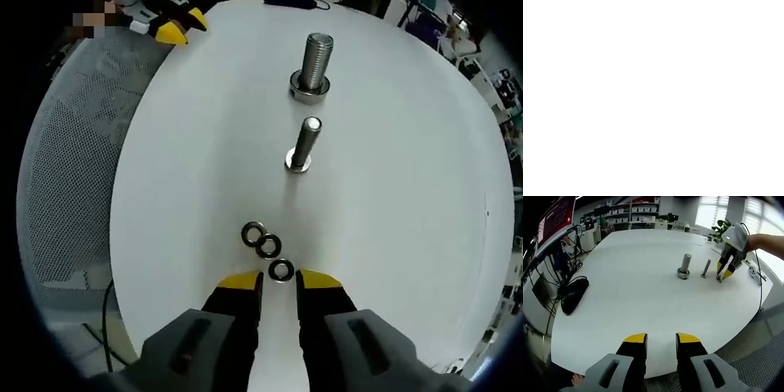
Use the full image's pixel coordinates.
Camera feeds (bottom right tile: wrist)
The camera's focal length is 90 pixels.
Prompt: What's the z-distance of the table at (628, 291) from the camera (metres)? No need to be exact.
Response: 0.21 metres

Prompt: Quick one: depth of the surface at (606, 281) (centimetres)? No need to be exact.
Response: 23 centimetres

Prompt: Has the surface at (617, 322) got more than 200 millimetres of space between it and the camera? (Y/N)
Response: N

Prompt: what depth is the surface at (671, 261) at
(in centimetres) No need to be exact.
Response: 31 centimetres

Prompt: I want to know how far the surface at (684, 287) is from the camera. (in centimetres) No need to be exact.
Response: 23 centimetres

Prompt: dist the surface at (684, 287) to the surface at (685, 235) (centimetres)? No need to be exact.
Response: 79 centimetres

